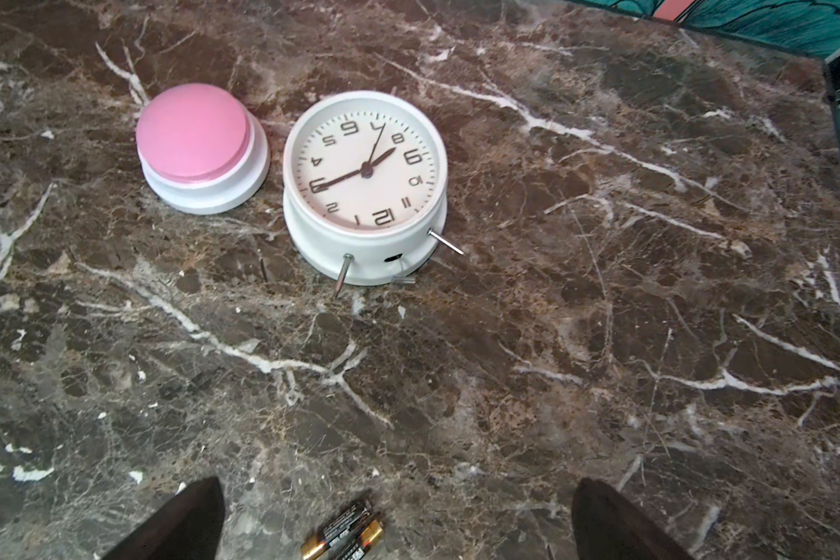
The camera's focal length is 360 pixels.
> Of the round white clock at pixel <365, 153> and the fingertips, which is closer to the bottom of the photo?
The fingertips.
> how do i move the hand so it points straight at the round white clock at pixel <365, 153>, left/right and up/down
Left by 1.6 centimetres, then up by 5.8 centimetres.
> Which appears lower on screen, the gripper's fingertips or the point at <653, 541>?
The point at <653, 541>.
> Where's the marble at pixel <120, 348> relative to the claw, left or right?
Left.
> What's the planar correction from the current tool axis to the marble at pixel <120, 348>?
Left by 17.1 centimetres, then down by 4.4 centimetres.
